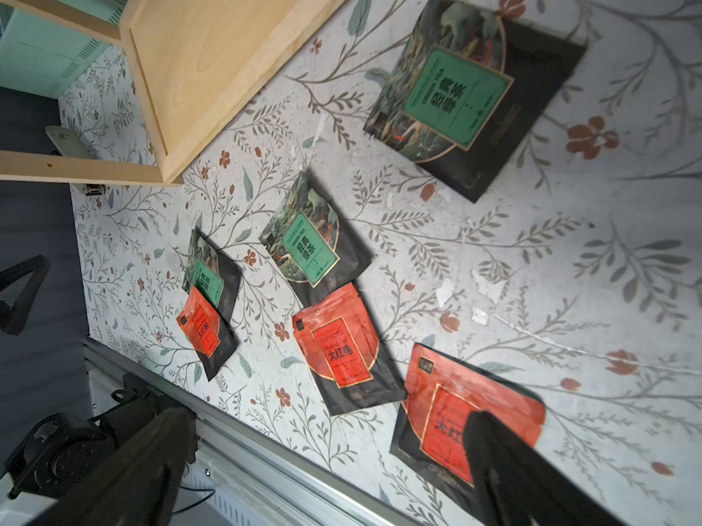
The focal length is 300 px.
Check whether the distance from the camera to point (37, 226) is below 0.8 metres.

Yes.

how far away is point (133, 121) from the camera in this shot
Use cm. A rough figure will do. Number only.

37

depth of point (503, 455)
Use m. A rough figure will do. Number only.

0.09

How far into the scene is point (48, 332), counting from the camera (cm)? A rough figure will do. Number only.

53

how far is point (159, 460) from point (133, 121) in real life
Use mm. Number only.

437

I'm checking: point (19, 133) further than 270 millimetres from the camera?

Yes.

